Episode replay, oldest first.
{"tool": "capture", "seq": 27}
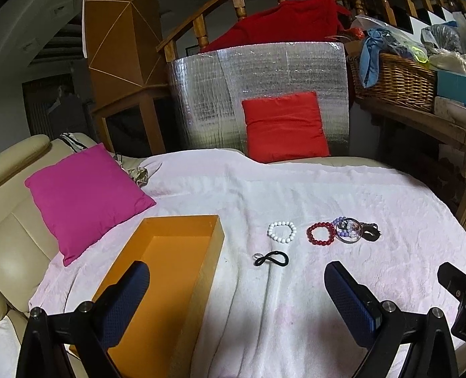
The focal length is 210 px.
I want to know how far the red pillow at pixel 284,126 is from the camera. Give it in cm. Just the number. 95.9
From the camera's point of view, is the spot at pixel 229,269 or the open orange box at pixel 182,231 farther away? open orange box at pixel 182,231
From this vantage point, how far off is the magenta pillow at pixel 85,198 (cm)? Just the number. 54.3
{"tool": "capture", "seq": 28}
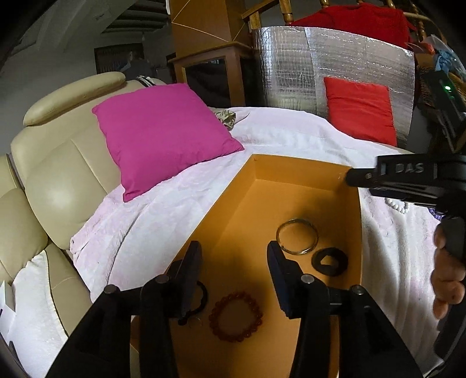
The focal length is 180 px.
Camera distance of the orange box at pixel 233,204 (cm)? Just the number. 30.3
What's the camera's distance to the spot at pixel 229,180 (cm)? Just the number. 40.4
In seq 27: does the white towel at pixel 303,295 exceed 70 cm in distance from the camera no
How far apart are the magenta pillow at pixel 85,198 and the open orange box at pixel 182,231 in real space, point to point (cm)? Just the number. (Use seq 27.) 37.5
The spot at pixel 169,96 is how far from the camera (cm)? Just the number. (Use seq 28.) 48.8
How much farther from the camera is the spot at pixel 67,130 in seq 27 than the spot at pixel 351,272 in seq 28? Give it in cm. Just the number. 291.8
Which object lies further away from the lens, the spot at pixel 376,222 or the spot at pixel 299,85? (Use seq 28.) spot at pixel 299,85
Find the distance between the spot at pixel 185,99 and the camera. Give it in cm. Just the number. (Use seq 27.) 112.4
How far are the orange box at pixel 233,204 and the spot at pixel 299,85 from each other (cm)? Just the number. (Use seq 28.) 96.6
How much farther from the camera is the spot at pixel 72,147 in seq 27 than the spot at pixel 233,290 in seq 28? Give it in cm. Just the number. 61.8
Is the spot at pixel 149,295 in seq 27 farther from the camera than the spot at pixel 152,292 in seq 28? yes
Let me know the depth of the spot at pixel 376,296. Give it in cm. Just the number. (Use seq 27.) 24.4
